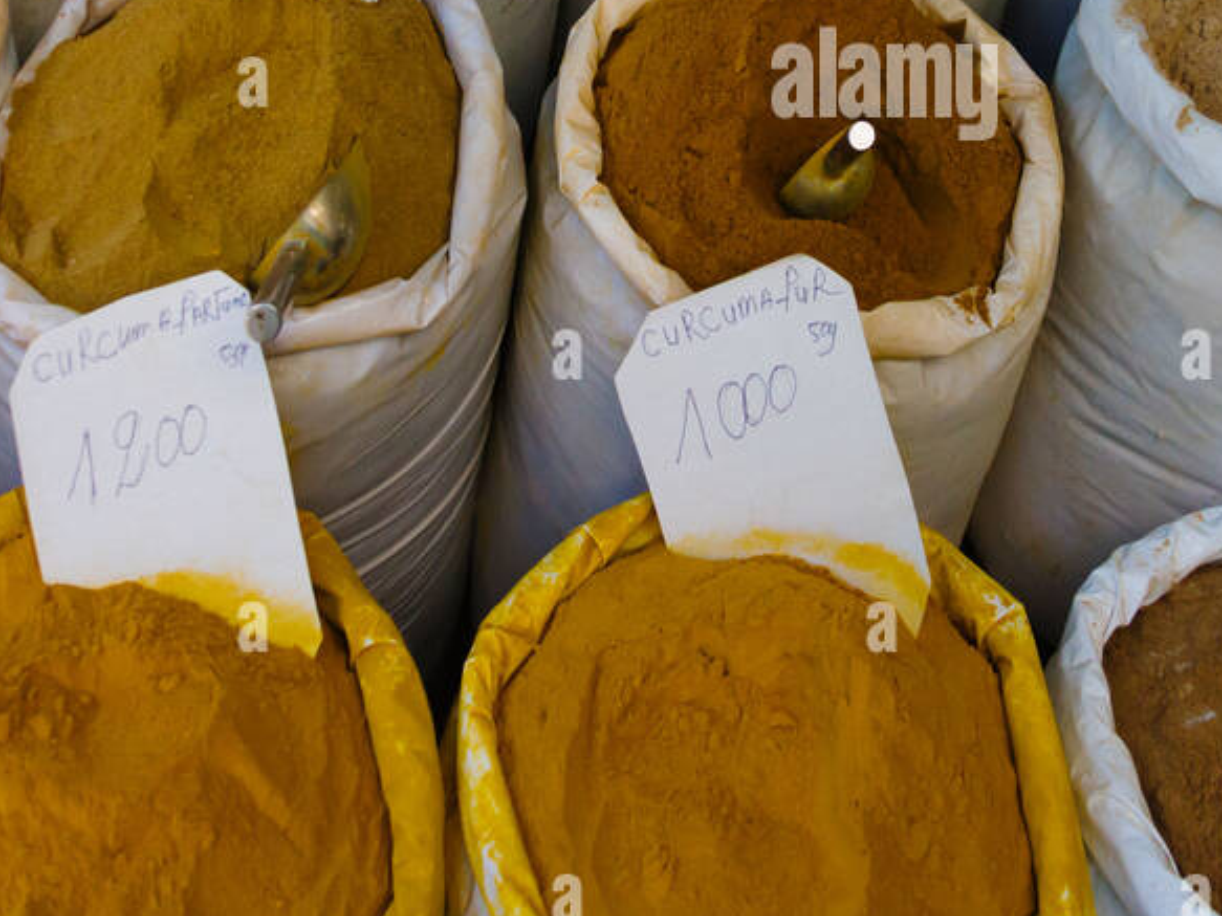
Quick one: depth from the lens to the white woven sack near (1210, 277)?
1.78 metres.
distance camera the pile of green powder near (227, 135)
1.62 metres.
